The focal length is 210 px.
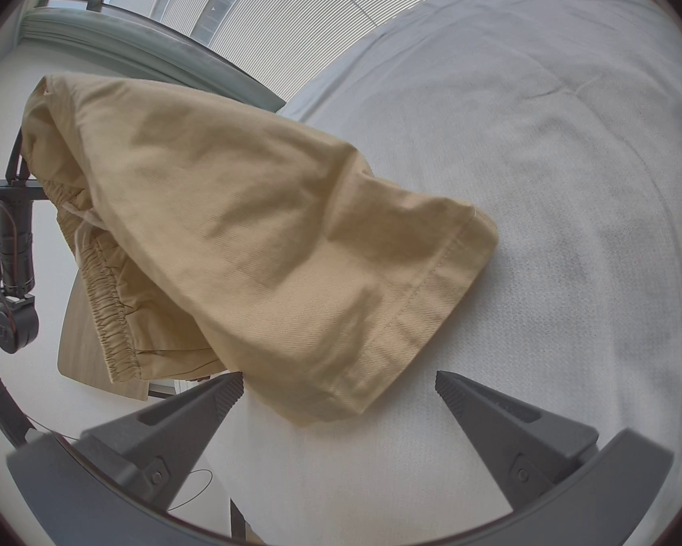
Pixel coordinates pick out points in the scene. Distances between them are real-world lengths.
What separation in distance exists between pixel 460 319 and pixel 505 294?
0.028 m

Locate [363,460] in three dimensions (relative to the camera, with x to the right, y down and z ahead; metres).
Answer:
(0.015, 0.124, 0.109)

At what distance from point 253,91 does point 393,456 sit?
4.659 feet

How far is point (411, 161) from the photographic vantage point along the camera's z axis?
0.167 m

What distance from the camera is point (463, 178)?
127mm

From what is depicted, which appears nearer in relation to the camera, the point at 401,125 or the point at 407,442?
the point at 407,442

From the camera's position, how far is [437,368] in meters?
0.105

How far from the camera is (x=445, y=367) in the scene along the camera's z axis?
0.101 metres

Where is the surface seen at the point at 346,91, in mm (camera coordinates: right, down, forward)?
(12, -371, 342)

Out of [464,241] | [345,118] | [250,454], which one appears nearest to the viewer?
[464,241]

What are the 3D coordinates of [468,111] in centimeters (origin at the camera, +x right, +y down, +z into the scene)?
(11.2, -14.0, 13.5)

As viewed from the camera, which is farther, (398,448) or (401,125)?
(401,125)

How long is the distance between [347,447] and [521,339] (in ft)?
0.425

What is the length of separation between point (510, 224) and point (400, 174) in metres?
0.105

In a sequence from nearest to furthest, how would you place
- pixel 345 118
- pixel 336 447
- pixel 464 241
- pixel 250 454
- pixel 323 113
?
pixel 464 241, pixel 336 447, pixel 250 454, pixel 345 118, pixel 323 113

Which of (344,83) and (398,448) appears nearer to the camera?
(398,448)

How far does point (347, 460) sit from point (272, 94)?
1.419 metres

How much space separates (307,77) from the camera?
0.850 meters

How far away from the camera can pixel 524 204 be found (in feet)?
0.307

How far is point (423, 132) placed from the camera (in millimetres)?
166

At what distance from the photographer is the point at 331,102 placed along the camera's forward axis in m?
0.373

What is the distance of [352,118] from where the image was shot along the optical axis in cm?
27.5

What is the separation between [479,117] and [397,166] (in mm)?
85
